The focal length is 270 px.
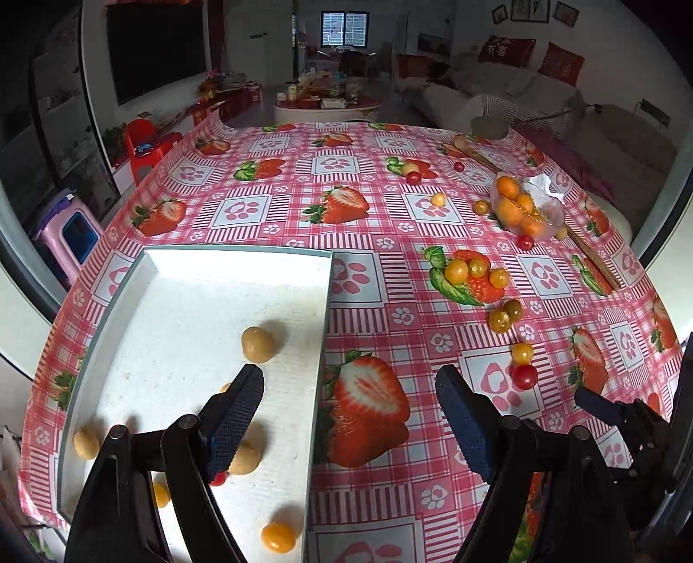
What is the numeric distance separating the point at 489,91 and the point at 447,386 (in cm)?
276.3

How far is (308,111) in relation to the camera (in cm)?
133.2

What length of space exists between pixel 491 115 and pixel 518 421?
1626mm

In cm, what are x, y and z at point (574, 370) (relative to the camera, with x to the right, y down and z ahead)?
(22.8, 7.5, 19.2)

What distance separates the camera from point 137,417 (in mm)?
147

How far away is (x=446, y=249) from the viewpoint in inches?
11.11

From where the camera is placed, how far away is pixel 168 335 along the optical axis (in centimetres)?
19.6

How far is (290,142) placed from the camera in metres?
0.46

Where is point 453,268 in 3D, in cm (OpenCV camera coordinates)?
(10.0, -2.7, 24.2)

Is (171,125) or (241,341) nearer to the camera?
(241,341)

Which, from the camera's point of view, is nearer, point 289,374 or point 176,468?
point 176,468

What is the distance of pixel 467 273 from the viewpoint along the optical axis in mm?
241

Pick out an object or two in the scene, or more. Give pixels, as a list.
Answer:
- white tray [318, 329]

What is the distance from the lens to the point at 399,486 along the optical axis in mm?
143

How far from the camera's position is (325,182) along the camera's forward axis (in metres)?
0.36

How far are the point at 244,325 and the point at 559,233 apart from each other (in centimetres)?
44.0

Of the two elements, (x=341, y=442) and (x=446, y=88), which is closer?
(x=341, y=442)

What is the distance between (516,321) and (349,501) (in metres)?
0.21
